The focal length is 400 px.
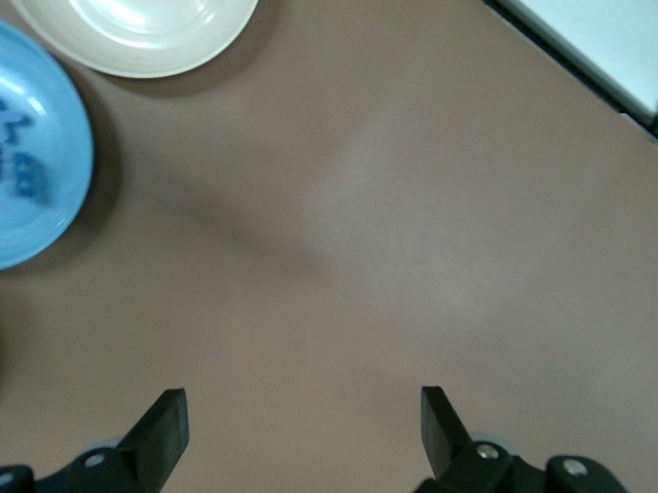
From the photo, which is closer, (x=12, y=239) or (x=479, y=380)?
(x=12, y=239)

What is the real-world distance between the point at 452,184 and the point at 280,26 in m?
0.203

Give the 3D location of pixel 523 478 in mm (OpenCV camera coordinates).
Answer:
(49, 58, 100)

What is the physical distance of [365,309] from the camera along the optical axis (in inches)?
14.66

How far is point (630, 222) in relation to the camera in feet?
1.255

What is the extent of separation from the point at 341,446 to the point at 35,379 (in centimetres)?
29.0

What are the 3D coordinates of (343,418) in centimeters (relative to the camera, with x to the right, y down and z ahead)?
(1.2, 16.6, 38.6)

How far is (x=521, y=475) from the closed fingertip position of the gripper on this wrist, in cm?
8.7

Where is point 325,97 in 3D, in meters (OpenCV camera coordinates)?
(-0.005, -0.131, 0.343)

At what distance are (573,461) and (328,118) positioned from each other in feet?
1.003

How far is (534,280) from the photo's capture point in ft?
1.255

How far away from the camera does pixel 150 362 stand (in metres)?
0.362

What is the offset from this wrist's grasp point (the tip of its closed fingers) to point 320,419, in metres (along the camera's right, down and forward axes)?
(0.000, 0.106, 0.220)

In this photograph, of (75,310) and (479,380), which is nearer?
(75,310)

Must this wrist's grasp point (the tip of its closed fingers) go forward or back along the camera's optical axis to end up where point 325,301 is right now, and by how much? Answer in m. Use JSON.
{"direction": "forward", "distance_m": 0.204}

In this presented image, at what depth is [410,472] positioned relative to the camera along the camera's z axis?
0.400 meters

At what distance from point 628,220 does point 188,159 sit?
0.416m

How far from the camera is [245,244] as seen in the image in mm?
355

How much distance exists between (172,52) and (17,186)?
0.542ft

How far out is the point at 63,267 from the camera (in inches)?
13.59

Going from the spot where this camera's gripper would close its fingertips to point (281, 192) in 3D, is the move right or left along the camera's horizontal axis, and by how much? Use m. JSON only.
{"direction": "left", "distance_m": 0.033}

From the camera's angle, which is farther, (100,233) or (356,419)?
(356,419)

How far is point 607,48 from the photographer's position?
0.360 m

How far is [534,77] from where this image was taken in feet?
1.165

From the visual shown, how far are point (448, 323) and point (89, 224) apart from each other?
1.106 ft
